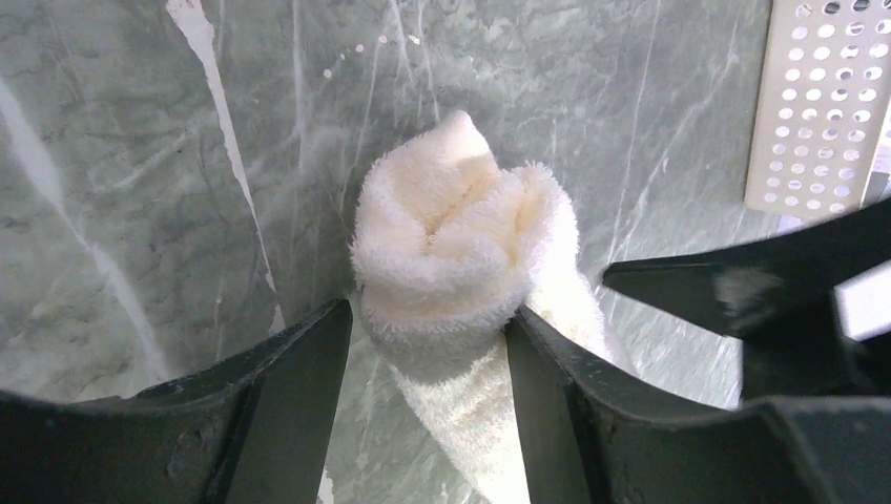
**Question:** Report the depth value at the white perforated basket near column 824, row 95. Measure in cm. Answer in JSON.
**Answer:** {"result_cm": 33.8}

**Question:** Looking at this frame, how far are the fingertips from the towel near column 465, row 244 (cm)? Answer in JSON.
**Answer:** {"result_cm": 3.4}

**Question:** Which direction, left or right, aligns the end effector with the white perforated basket? Answer in JSON.
**Answer:** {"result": "right"}

